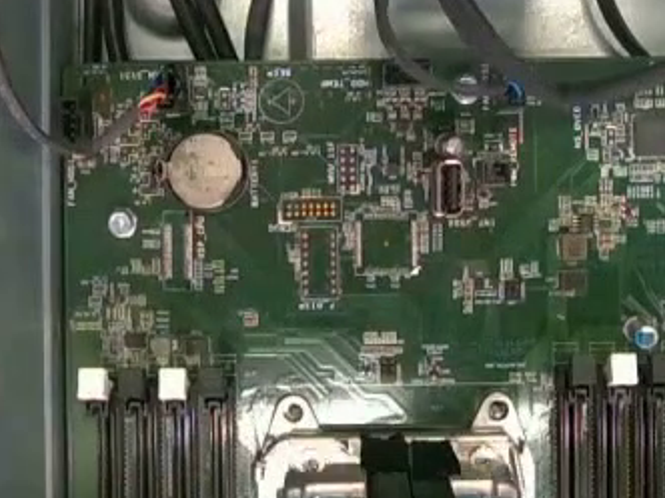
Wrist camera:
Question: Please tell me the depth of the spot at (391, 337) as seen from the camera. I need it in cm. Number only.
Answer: 22.3

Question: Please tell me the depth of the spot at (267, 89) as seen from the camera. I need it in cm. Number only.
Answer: 21.8

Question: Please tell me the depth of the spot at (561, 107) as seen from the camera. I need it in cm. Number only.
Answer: 20.1

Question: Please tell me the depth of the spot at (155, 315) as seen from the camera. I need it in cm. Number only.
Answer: 22.5

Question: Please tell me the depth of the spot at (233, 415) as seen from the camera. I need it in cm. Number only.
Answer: 22.4

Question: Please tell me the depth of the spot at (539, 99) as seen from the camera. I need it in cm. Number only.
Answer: 19.5

